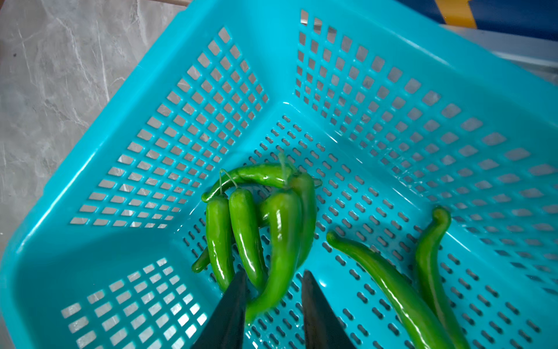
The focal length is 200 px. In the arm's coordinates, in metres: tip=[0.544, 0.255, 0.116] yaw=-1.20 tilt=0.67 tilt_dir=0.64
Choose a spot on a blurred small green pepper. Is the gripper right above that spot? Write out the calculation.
Blurred small green pepper: at (284, 230)
Where the gripper would land: (286, 261)
Gap right in the picture ≈ -0.002 m
Gap up in the picture ≈ 0.020 m
Picture right, in the arm's axes = (cos(yaw), sin(yaw)) = (cos(-1.20), sin(-1.20)) = (0.362, -0.932)
Picture up, in the arm's axes = (-sin(yaw), cos(yaw)) = (0.932, 0.362)
Move = gap right × picture right + gap up × picture up = -0.002 × (0.362, -0.932) + 0.020 × (0.932, 0.362) = (0.018, 0.009) m
Target = tip + move = (0.544, 0.255) + (0.018, 0.009) = (0.562, 0.264) m
Length of the move = √(0.018² + 0.009²) = 0.02012 m
Lined up (within 0.02 m)? 0.02012 ≥ 0.02, so no
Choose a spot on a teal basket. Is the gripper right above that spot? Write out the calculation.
Teal basket: at (392, 75)
Where the gripper would land: (286, 261)
Gap right in the picture ≈ 0.066 m
Gap up in the picture ≈ 0.103 m
Picture right, in the arm's axes = (cos(yaw), sin(yaw)) = (cos(-1.20), sin(-1.20)) = (0.362, -0.932)
Picture up, in the arm's axes = (-sin(yaw), cos(yaw)) = (0.932, 0.362)
Move = gap right × picture right + gap up × picture up = 0.066 × (0.362, -0.932) + 0.103 × (0.932, 0.362) = (0.120, -0.024) m
Target = tip + move = (0.544, 0.255) + (0.120, -0.024) = (0.664, 0.231) m
Length of the move = √(0.120² + (-0.024)²) = 0.122 m
Lined up (within 0.02 m)? 0.122 ≥ 0.02, so no
